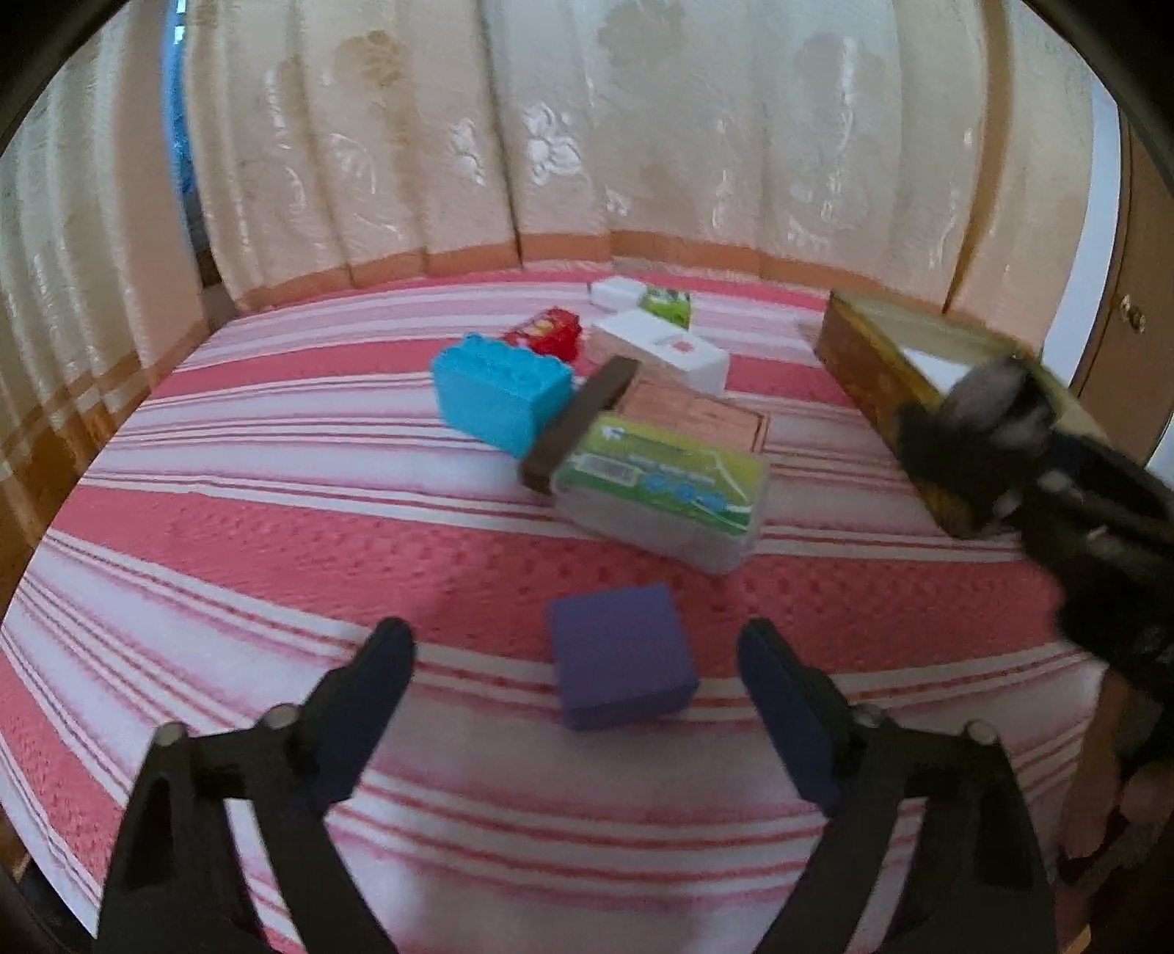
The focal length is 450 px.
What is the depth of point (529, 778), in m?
0.112
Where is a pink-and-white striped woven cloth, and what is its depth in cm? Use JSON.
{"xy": [291, 494], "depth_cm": 19.5}
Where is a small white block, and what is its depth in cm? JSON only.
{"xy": [687, 359], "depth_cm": 22.4}
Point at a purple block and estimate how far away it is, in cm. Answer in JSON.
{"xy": [621, 647], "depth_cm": 12.2}
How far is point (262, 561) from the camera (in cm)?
16.5
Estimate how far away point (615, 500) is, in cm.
15.5
